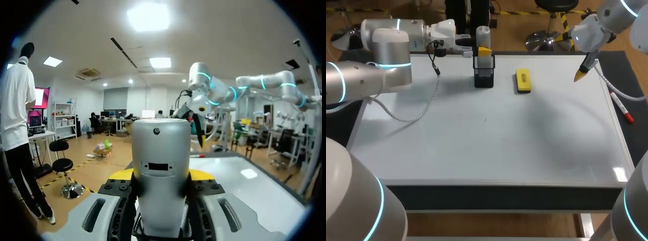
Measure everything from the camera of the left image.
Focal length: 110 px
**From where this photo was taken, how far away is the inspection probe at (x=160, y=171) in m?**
~0.07 metres

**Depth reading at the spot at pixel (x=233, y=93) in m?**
~0.53 metres

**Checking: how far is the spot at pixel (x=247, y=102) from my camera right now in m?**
~3.62 metres

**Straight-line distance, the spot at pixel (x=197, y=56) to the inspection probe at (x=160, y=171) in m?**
~3.12 metres

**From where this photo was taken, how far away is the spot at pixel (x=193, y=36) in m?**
~1.58 metres

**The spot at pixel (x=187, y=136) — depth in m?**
~0.08 metres

